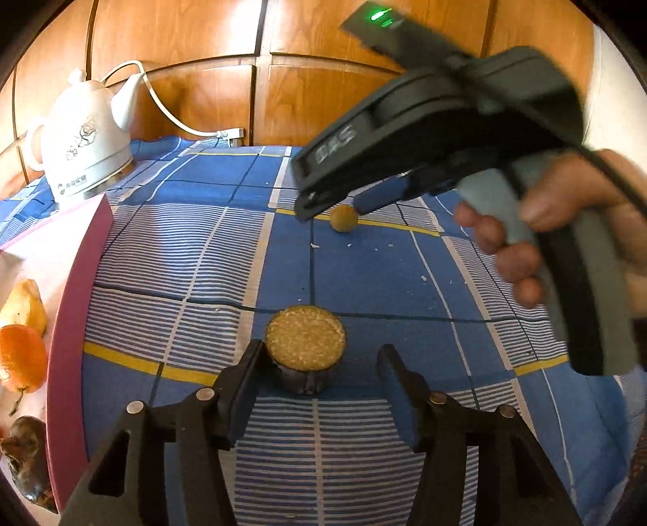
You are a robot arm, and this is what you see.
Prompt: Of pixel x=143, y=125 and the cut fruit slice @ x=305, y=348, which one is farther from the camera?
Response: Pixel x=143, y=125

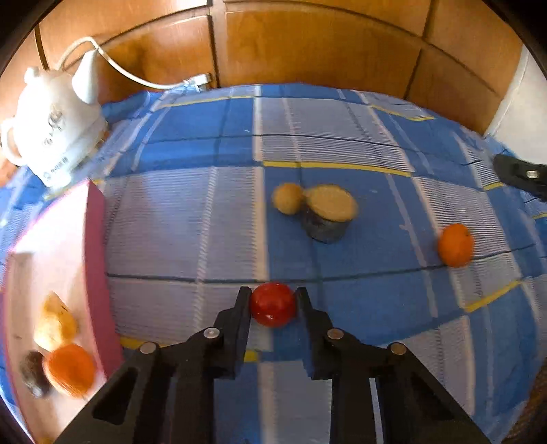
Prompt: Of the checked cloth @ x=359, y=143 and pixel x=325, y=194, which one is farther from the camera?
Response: The checked cloth @ x=359, y=143

